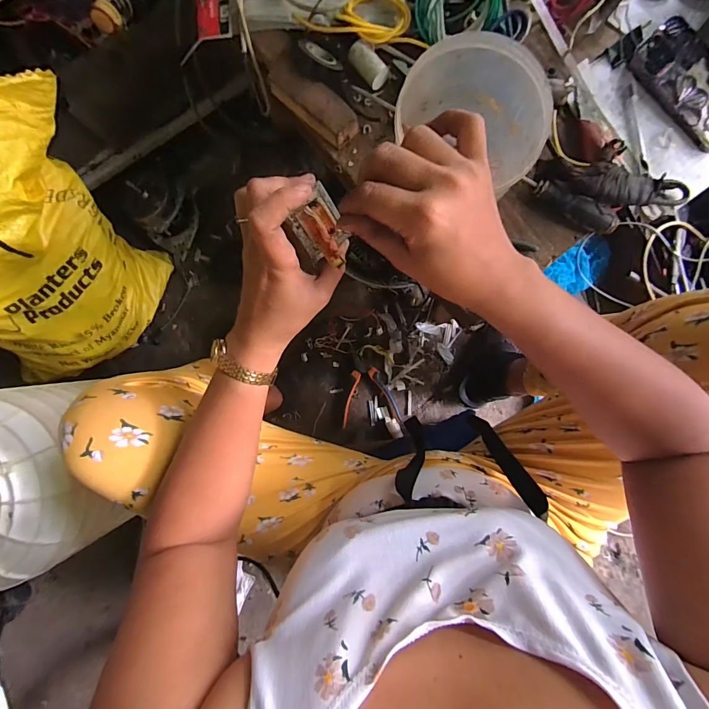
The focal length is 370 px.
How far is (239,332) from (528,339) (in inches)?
9.36

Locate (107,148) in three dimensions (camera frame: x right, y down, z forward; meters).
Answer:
(-0.500, -0.416, 0.753)

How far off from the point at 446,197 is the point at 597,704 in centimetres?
25.8

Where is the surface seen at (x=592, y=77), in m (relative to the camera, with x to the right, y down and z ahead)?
(0.307, -0.358, 0.481)

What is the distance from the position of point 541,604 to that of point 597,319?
0.196 meters

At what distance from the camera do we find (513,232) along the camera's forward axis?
1.645 feet

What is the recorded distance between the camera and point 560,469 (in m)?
0.432

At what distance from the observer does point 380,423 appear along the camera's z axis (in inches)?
31.64

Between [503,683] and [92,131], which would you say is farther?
[92,131]

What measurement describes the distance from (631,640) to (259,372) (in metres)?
0.297

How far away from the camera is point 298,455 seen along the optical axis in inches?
18.41

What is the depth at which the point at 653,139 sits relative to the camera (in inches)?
18.71

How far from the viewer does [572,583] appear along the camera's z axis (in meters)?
0.235

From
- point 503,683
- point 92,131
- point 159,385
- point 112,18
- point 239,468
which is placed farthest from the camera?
point 92,131

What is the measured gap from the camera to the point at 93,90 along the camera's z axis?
630 mm

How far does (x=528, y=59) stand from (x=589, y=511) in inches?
18.15

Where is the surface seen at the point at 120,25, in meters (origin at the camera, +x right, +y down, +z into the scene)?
(-0.367, -0.516, 0.584)

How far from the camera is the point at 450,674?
0.197 m

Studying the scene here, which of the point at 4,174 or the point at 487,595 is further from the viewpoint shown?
the point at 4,174

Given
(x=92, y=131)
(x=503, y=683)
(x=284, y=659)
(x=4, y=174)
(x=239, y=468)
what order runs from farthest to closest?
(x=92, y=131), (x=4, y=174), (x=239, y=468), (x=284, y=659), (x=503, y=683)

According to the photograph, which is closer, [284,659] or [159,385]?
[284,659]

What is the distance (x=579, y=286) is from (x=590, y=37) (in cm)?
40.2

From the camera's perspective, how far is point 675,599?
0.216m
